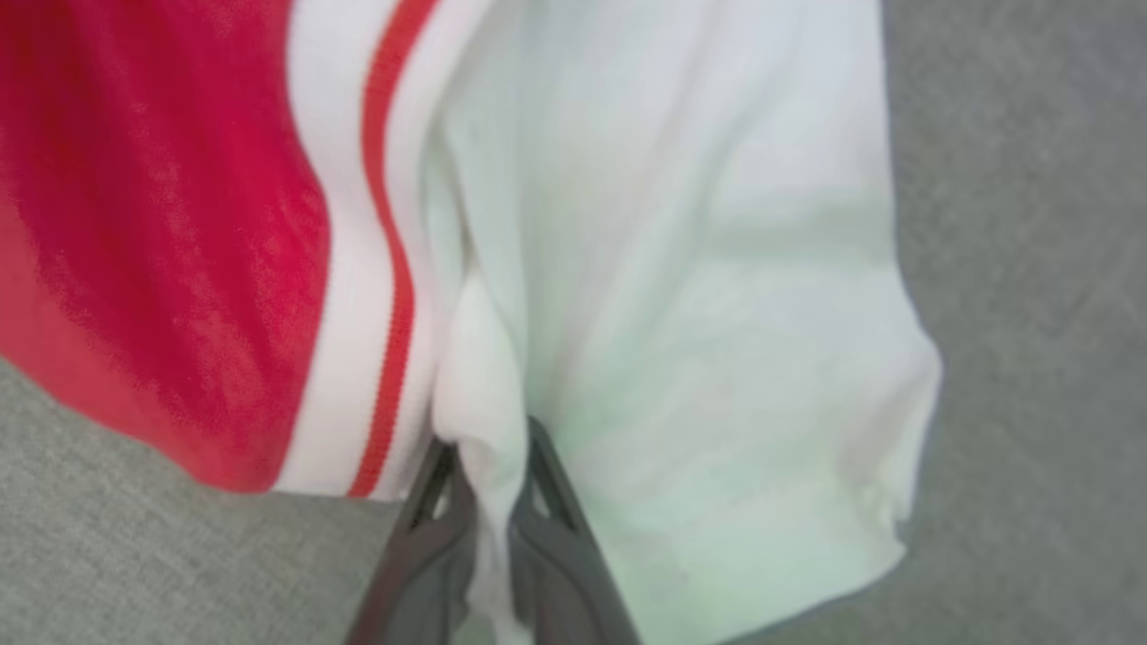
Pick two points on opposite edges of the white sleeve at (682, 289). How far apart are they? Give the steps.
Actual size ≈ 6.9 cm
Endpoints: (455, 313), (897, 267)
Size in pixels = √((897 - 455)² + (313 - 267)²) = 444 px
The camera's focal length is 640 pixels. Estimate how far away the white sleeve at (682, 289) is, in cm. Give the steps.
Depth = focal length · actual size / size in pixels = 640 · 6.9 / 444 = 9.9 cm
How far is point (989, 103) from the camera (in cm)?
9.5
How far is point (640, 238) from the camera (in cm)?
9.1
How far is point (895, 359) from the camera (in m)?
0.10
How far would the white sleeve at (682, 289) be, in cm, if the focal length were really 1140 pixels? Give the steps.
Depth = focal length · actual size / size in pixels = 1140 · 6.9 / 444 = 17.7 cm
